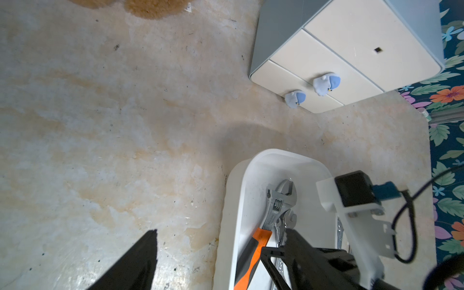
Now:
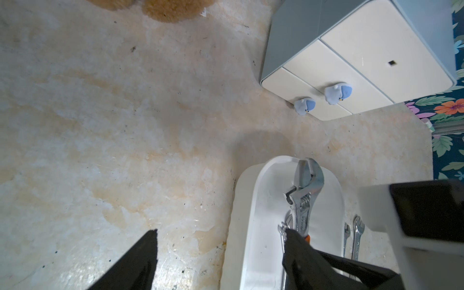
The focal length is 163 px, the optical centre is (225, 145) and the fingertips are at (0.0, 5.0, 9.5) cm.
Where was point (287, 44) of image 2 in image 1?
[273, 36]
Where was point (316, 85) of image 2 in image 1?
[305, 77]
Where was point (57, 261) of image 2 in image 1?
[44, 263]
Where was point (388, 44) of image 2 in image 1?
[373, 31]
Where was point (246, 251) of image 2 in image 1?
[235, 246]
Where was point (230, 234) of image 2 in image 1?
[222, 230]
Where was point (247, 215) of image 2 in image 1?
[236, 211]
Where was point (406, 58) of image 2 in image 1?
[392, 45]
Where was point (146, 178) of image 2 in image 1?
[134, 177]
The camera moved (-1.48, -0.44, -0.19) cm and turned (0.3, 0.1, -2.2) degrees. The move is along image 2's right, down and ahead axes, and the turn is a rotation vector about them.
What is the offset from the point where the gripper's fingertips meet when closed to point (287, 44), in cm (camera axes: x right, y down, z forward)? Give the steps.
In image 1: (273, 36)
Lens distortion: small
Without the rotation = (273, 36) rotated by (-0.3, -0.1, 2.2) degrees = (277, 39)
Shift in x = 277 - 287 = -10 px
Pixels from centre = 277 - 225 = 52 px
Depth = (focal length × move right - pixels from centre × move ahead) / shift = (163 × (-1.48) - 52 × (-0.19)) / (-10) = (-241.24 - (-9.88)) / (-10) = -231.36 / (-10) = 23.1 cm
Right of the camera ≈ 8.9 cm
Down from the camera ≈ -13.6 cm
Offset = (right, down, depth) - fingertips = (8.9, -13.6, 23.1) - (0.0, 5.0, 9.5) = (8.9, -18.6, 13.6) cm
Would closing now pinch that exact spot? no
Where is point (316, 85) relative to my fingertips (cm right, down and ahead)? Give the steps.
In image 1: (305, 77)
Lens distortion: small
Without the rotation = (305, 77) rotated by (-0.3, -0.1, 2.2) degrees = (307, 81)
Shift in x = 307 - 316 = -9 px, too small to triangulate
Depth by eye ≈ 24.0 cm
Right of the camera ≈ 13.5 cm
Down from the camera ≈ -8.4 cm
Offset = (right, down, depth) - fingertips = (13.5, -8.4, 24.0) - (0.0, 5.0, 9.5) = (13.5, -13.4, 14.5) cm
Would closing now pinch that exact spot? no
